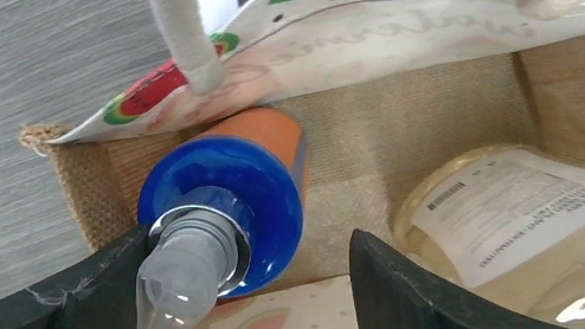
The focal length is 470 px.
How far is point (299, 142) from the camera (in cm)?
22.8
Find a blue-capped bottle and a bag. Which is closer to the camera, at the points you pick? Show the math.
Blue-capped bottle: at (220, 202), depth ≈ 13.3 cm
Bag: at (455, 57), depth ≈ 24.7 cm
Comparison: 13.3 < 24.7
Closer: blue-capped bottle
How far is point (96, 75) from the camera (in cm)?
28.0
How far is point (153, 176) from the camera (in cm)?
15.0
